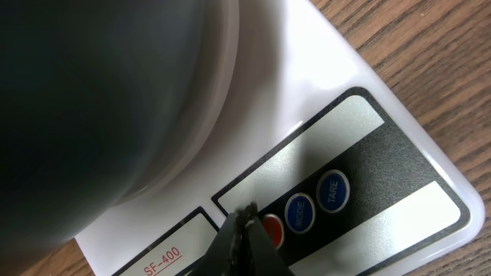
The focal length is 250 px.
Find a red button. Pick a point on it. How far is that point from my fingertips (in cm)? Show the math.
Where the fingertips would meet: pixel (244, 226), depth: about 9.5 cm
Red button: pixel (271, 222), depth: about 9.4 cm
Forward = object depth - fingertip depth = 9.4 - 9.5 = -0.1 cm
Right of the fingertips: about 1.1 cm
Down from the fingertips: about -0.2 cm
Total distance = sqrt(forward^2 + right^2 + down^2) = sqrt((-0.1)^2 + 1.1^2 + (-0.2)^2) = 1.1 cm
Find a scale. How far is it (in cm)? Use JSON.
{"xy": [317, 149], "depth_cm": 8.6}
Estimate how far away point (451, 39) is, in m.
0.088
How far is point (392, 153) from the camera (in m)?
0.080
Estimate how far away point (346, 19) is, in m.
0.099
